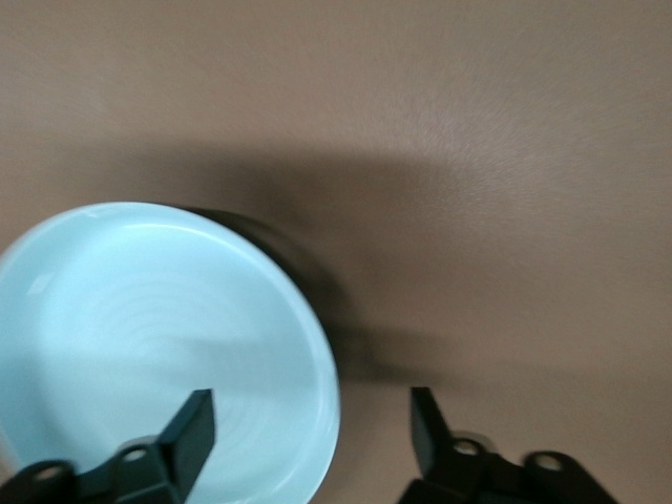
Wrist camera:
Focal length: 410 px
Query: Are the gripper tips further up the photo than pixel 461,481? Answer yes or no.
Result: yes
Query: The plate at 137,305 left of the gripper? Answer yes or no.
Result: yes
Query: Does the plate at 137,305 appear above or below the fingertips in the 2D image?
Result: above
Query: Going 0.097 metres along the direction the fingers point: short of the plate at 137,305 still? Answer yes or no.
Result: no
